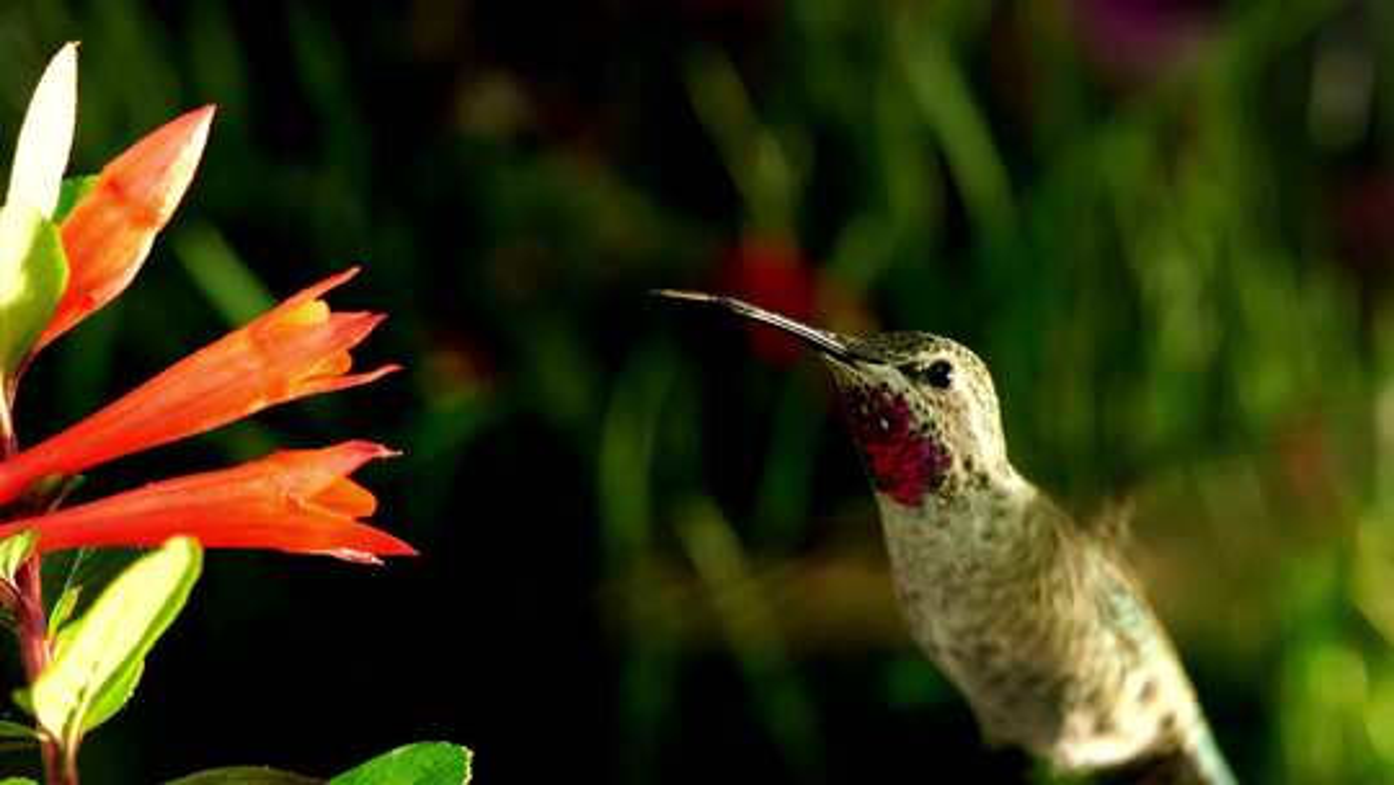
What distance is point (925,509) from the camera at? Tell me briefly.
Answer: I'd estimate 42.7 cm.
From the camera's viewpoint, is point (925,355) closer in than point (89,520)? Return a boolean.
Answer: false
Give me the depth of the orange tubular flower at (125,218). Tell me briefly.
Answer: That's 29.7 cm.
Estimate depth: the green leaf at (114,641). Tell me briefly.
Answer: Roughly 28.0 cm.
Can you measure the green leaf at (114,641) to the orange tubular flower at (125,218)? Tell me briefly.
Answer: That's roughly 4.5 cm.
